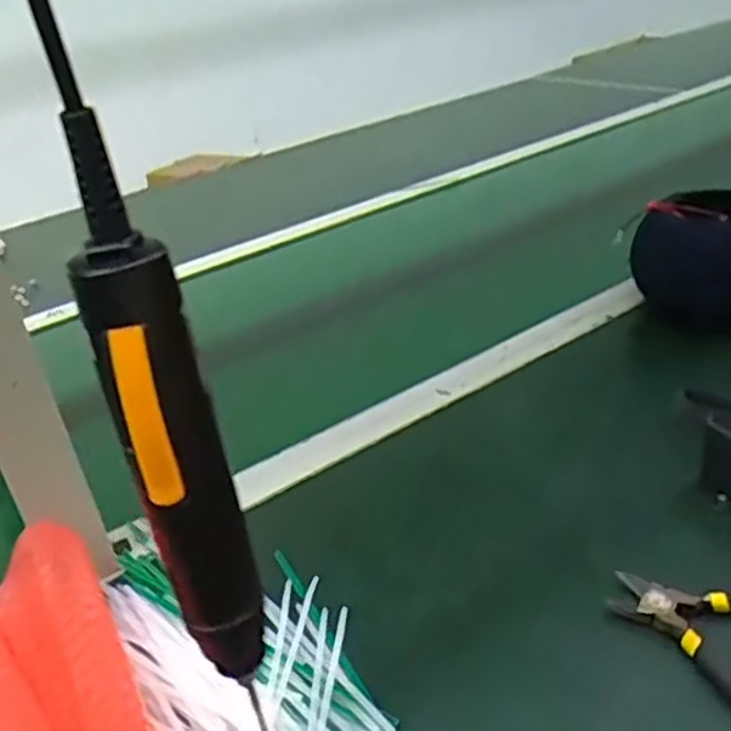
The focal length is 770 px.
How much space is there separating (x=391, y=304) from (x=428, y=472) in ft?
2.208

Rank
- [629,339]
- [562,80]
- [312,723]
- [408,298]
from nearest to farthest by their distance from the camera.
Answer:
[312,723] → [629,339] → [408,298] → [562,80]

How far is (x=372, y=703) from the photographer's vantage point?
1.302ft

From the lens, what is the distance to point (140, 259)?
23.4cm

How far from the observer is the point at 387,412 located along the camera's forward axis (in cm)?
63.8

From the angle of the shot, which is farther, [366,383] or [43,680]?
[366,383]

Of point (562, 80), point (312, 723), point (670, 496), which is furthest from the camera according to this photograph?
point (562, 80)

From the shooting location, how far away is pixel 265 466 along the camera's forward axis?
0.594 meters

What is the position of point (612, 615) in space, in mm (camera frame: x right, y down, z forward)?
(139, 141, 433)

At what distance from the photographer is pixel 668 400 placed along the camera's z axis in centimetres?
58.6

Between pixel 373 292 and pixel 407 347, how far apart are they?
0.356 feet

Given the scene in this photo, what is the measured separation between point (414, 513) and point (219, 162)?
7.042 feet

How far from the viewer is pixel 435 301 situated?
1.176m

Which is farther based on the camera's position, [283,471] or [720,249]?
[720,249]

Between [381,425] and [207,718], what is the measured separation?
0.939 feet

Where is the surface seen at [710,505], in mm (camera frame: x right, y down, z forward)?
(226, 92, 502)

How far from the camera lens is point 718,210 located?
2.256ft

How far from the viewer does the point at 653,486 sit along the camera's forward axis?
54.3 centimetres

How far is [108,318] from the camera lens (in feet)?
0.788

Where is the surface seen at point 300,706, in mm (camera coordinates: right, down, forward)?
(-33, 176, 401)

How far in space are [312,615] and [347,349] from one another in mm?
833

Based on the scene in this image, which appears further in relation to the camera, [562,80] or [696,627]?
[562,80]

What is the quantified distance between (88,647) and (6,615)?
0.331ft
